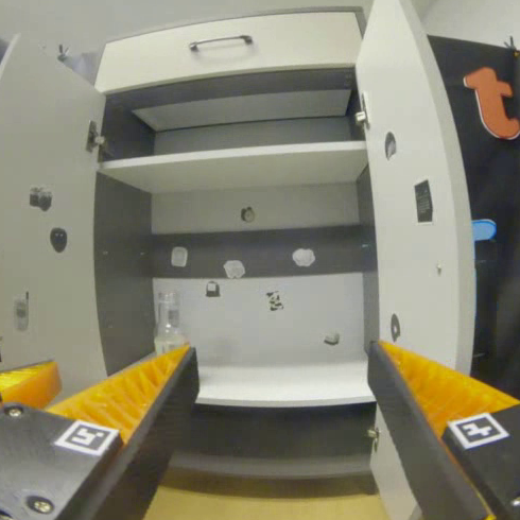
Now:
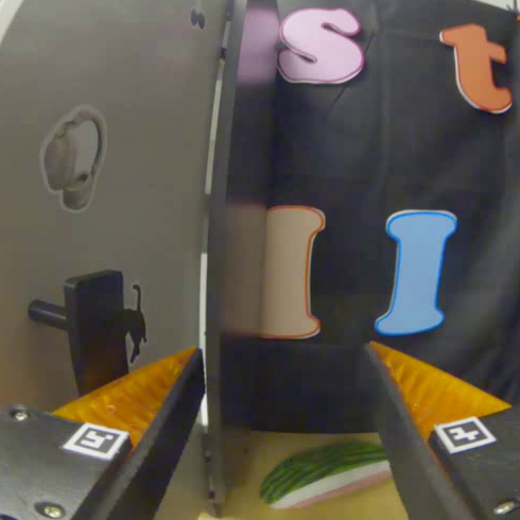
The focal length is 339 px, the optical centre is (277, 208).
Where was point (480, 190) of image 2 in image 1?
[508, 200]
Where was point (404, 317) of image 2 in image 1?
hidden
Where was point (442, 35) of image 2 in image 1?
[465, 81]
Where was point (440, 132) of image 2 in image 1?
[475, 160]
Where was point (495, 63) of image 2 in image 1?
[504, 98]
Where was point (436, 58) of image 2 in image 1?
[464, 101]
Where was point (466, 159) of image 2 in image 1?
[495, 178]
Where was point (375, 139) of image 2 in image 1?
hidden
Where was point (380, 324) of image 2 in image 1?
hidden
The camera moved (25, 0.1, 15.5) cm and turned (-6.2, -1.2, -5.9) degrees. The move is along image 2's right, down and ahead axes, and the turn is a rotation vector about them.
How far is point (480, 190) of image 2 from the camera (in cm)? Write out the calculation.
Same point in image 1: (508, 200)
Lens distortion: too large to triangulate
Estimated depth ≈ 66.0 cm
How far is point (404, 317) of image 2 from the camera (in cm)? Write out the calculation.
Same point in image 1: hidden, so can't triangulate
Estimated depth ≈ 66.6 cm
